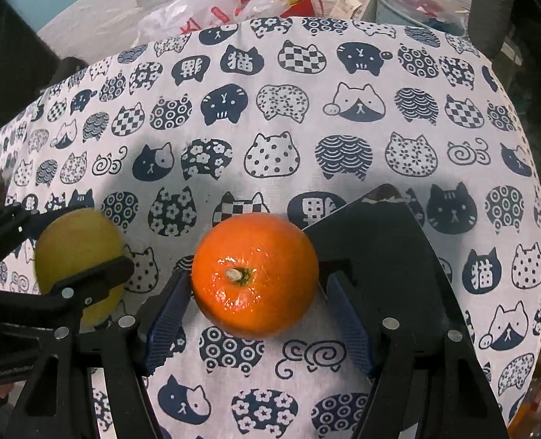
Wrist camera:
Of the surface at [202, 331] and the surface at [149, 213], the more distant from the viewpoint is the surface at [149, 213].
The surface at [202, 331] lies at a distance from the dark flat slab near [385, 243] of about 12.5 cm.
The scene depth at the dark flat slab near [385, 243] is 13.2 cm.
The actual distance between the surface at [374, 183] and the surface at [349, 372] is close to 12.4 cm.
